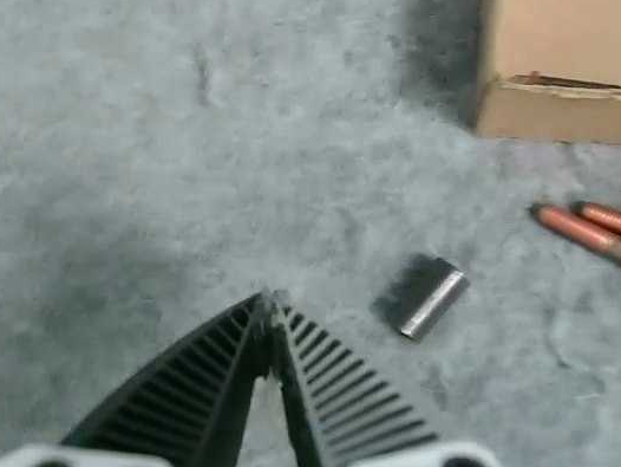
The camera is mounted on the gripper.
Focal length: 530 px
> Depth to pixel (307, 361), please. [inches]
About 4.1 in
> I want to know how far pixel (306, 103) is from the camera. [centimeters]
About 25.7 cm
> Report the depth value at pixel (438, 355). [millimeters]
About 220 mm
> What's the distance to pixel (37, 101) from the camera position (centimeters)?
About 28.6 cm
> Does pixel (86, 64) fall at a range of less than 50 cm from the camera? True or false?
True
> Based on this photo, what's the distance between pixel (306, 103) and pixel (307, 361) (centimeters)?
About 17.7 cm
